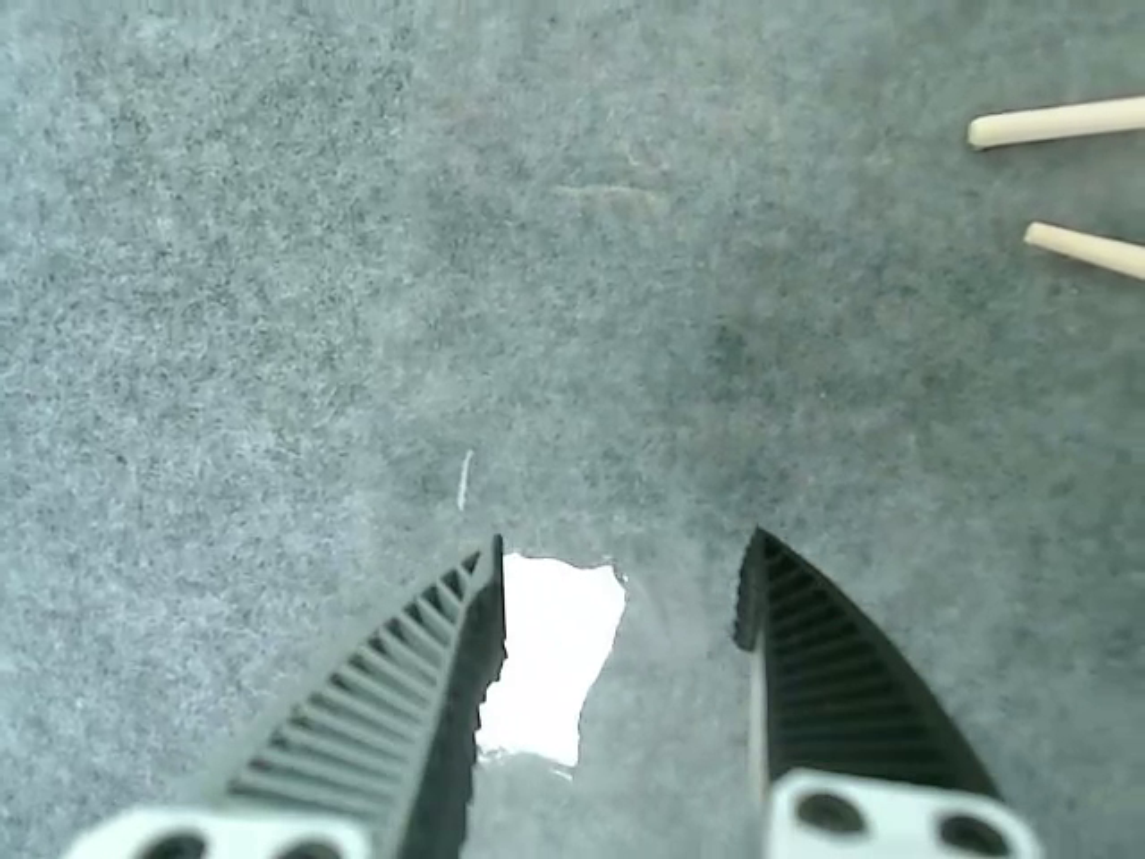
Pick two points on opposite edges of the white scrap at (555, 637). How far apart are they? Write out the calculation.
Actual span ≈ 4.6 cm
Endpoints: (537, 756), (567, 563)
Span in the image = sqrt((567 - 537)^2 + (756 - 563)^2) = 195 px
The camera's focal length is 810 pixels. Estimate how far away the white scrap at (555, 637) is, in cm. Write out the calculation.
Depth = focal length * actual span / span in the image = 810 * 4.6 / 195 = 19.1 cm
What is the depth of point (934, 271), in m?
0.17
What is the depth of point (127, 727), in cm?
20.8
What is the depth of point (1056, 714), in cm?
16.8
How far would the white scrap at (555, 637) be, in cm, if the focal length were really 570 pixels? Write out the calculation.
Depth = focal length * actual span / span in the image = 570 * 4.6 / 195 = 13.4 cm
